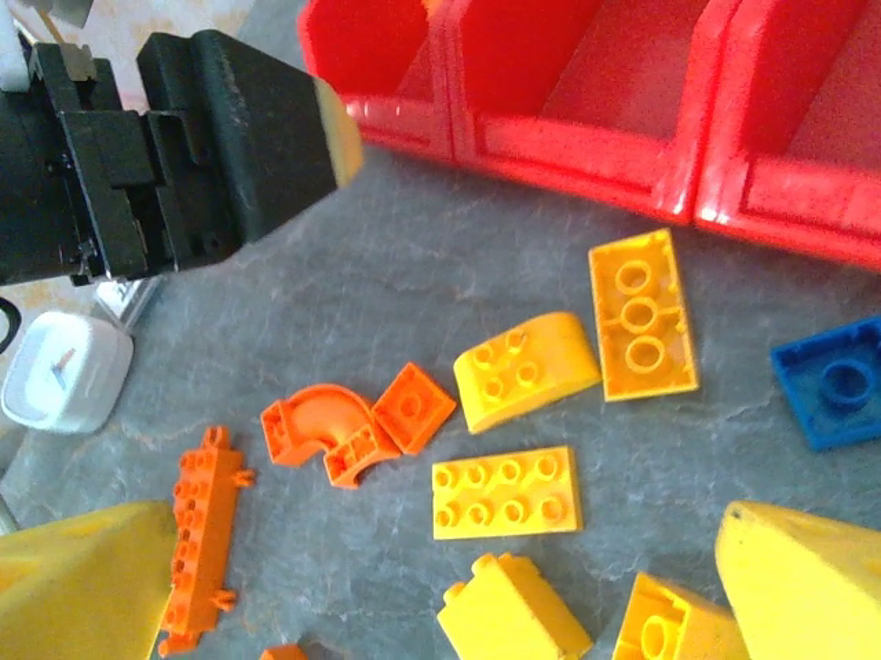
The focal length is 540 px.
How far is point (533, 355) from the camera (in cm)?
22.4
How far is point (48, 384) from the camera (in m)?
0.416
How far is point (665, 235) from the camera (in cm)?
20.7
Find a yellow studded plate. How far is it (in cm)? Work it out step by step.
Position in the image: (507, 494)
Edges: (432, 499), (580, 487)
Size in the image = √((580 − 432)² + (499 − 487)²) = 148 px
True size ≈ 6.5 cm
Distance = focal length × true size ÷ size in the image = 540 × 6.5 ÷ 148 = 23.7 cm
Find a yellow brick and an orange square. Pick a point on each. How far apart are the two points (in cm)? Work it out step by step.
Yellow brick: pixel (508, 611), depth ≈ 18.2 cm
Orange square: pixel (415, 406), depth ≈ 26.1 cm
Difference across the image ≈ 6.9 cm
Depth difference = 26.1 − 18.2 = 7.9 cm
Total distance = √(difference across the image² + depth difference²) = √(6.9² + 7.9²) = 10.5 cm
